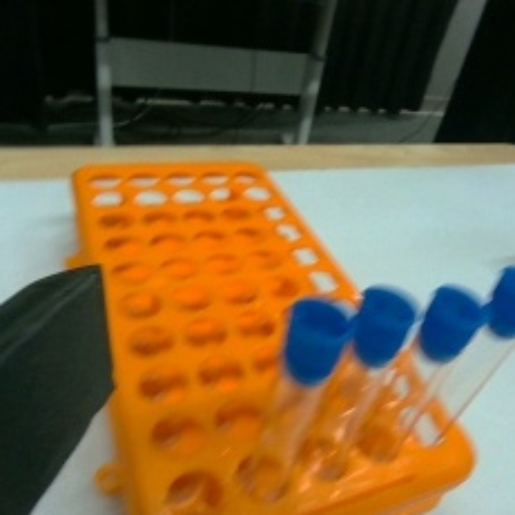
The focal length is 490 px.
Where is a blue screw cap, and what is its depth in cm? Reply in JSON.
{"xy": [384, 317], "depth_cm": 12.7}
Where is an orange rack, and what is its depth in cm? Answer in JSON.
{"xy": [201, 241], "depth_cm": 26.2}
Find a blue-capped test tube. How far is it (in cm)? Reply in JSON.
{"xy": [319, 328], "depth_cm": 12.1}
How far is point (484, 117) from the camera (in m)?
1.476
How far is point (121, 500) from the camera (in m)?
0.192
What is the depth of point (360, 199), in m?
0.437
